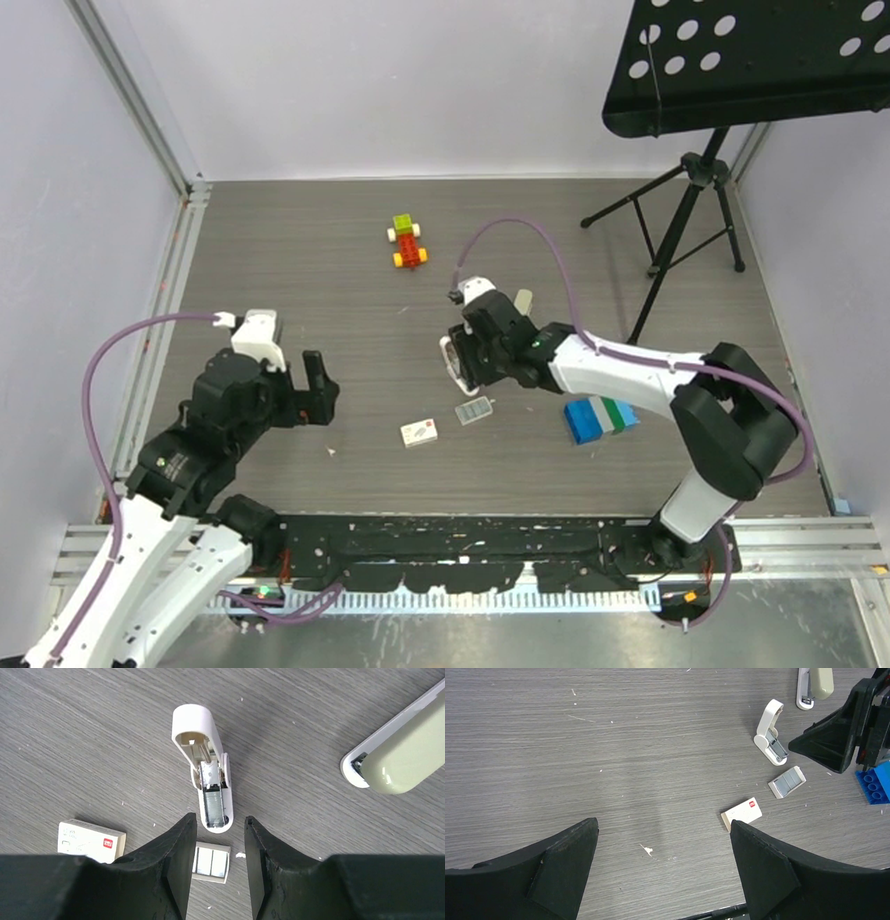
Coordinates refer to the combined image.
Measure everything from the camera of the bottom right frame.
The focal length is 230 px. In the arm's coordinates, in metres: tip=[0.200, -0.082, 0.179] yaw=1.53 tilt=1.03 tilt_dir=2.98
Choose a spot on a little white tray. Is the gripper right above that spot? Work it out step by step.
Little white tray: at (774, 787)
Where the gripper would land: (640, 825)
Gap right in the picture ≈ 0.206 m
Gap up in the picture ≈ 0.058 m
Picture right, in the arm's axes = (cos(yaw), sin(yaw)) = (cos(1.53), sin(1.53)) = (0.041, 0.999)
Picture up, in the arm's axes = (-sin(yaw), cos(yaw)) = (-0.999, 0.041)
Move = gap right · picture right + gap up · picture up = 0.206 · (0.041, 0.999) + 0.058 · (-0.999, 0.041) = (-0.049, 0.208) m
Goal = tip + move = (0.200, -0.082) + (-0.049, 0.208) = (0.151, 0.126) m
Distance to move = √((-0.049)² + 0.208²) = 0.214 m
Lined up (within 0.02 m)? 0.214 ≥ 0.02, so no
